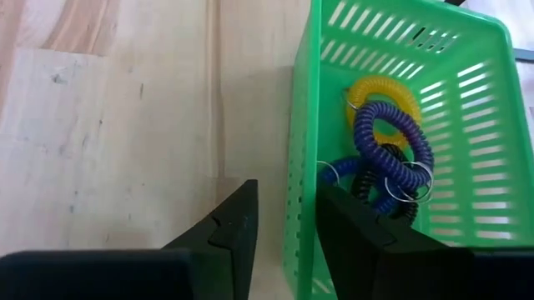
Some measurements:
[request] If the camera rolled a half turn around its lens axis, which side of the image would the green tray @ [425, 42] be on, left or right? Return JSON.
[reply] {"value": "left"}
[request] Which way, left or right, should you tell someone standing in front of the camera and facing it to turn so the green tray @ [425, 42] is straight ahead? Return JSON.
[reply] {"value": "left"}
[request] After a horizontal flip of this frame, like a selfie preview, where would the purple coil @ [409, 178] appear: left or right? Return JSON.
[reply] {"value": "left"}
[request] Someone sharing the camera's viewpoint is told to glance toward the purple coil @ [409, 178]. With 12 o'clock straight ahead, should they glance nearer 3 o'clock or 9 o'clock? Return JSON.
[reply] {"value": "3 o'clock"}
